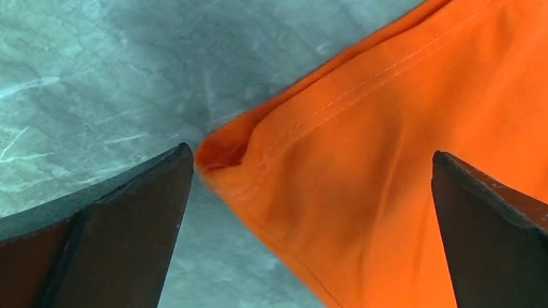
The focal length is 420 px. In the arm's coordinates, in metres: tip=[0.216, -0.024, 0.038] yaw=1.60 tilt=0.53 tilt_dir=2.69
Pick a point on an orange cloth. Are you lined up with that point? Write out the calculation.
Orange cloth: at (529, 71)
Spot straight below the gripper: (294, 122)
Offset right in the picture: about 0.109 m
Offset up in the picture: about 0.016 m
Picture right, in the arm's axes = (cos(yaw), sin(yaw)) = (cos(1.60), sin(1.60)) = (-0.029, 1.000)
Picture up, in the arm's axes = (-sin(yaw), cos(yaw)) = (-1.000, -0.029)
Move = offset right * picture right + offset up * picture up = 0.109 * (-0.029, 1.000) + 0.016 * (-1.000, -0.029) = (-0.019, 0.109) m
Target = tip + move = (0.216, -0.024) + (-0.019, 0.109) = (0.197, 0.085) m
Distance to move = sqrt((-0.019)^2 + 0.109^2) = 0.111 m
Lined up (within 0.02 m)? 0.111 >= 0.02, so no
